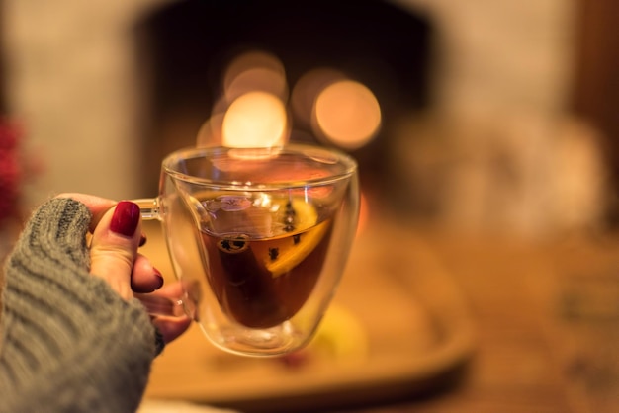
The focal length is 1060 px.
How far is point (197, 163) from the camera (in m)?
0.52
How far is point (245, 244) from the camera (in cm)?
46.4
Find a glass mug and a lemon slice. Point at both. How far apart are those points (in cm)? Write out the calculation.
Glass mug: pixel (256, 239), depth: about 46.4 cm
Lemon slice: pixel (298, 239), depth: about 47.4 cm
Gap in the image plane: about 1.8 cm
Depth gap = 47.4 - 46.4 = 1.0 cm
Distance = sqrt(gap in the image plane^2 + depth gap^2) = sqrt(1.8^2 + 1.0^2) = 2.1 cm
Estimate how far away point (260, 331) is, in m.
0.50
